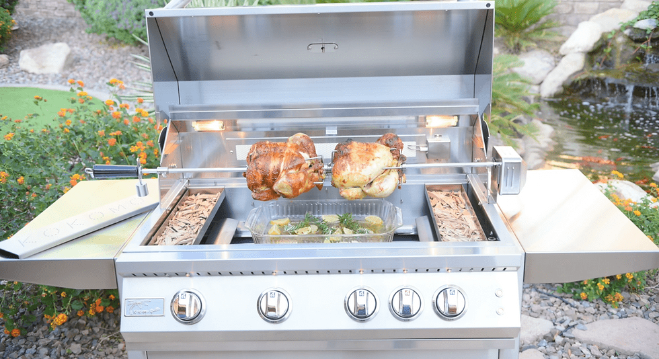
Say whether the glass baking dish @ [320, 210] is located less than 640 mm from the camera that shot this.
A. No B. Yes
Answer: A
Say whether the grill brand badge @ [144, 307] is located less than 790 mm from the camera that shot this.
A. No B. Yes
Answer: A
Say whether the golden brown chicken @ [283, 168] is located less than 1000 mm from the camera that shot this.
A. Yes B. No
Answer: B
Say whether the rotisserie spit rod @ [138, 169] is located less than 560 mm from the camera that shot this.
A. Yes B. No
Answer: B
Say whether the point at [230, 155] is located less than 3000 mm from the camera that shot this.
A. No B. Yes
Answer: B
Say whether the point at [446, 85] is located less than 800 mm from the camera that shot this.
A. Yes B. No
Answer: B
